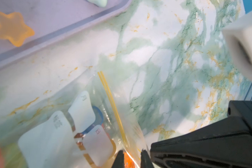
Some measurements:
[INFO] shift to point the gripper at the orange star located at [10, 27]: left: 78 mm, up: 87 mm
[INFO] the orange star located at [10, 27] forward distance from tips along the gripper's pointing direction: 24 mm
